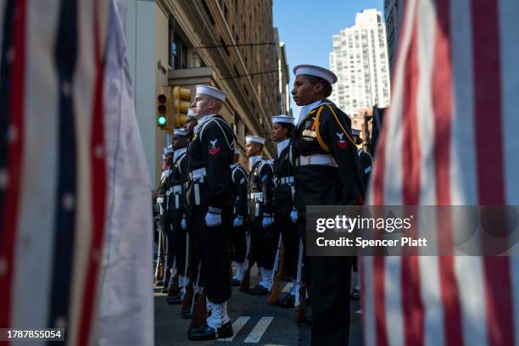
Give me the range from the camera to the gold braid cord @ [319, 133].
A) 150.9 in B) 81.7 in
A
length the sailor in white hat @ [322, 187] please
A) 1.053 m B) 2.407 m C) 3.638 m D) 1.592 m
D
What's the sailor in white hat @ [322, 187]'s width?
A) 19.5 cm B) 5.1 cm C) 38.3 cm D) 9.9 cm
C
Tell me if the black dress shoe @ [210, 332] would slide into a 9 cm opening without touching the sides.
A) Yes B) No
B
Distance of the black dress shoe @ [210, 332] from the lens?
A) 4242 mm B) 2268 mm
A
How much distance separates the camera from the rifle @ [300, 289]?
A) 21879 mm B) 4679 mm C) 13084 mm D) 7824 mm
B
